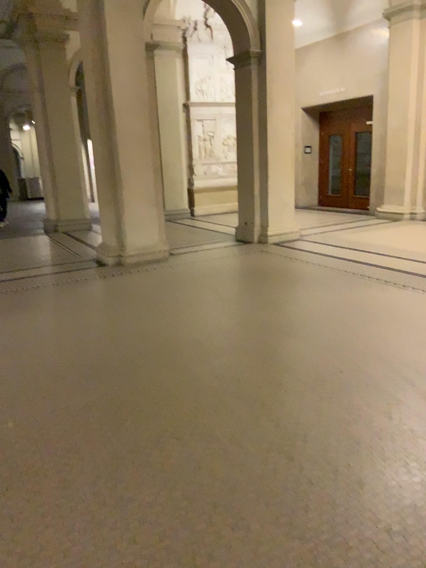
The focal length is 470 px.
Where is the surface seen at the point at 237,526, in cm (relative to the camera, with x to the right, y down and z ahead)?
(10, 102, 194)

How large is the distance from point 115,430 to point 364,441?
53.2 inches

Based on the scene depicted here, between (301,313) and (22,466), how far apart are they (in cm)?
285

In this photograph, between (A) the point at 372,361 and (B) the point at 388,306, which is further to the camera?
(B) the point at 388,306

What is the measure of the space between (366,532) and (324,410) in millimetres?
925

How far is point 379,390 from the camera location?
117 inches

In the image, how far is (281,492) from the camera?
83.7 inches

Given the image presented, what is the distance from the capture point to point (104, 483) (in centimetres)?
223

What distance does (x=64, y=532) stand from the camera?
1940mm

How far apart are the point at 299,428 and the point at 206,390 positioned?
0.70 m

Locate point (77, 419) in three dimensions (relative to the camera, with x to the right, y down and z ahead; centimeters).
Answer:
(-80, 84, 280)

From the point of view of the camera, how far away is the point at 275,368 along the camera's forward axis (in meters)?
3.35

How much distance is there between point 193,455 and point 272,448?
0.41 m

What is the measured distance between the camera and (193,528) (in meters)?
1.94

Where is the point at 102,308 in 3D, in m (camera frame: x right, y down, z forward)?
(-1.13, 0.31, 4.85)

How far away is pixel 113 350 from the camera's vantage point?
3.78 m

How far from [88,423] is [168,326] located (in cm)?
162

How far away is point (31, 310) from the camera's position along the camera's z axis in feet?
16.0

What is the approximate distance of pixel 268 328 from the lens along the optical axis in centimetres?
414
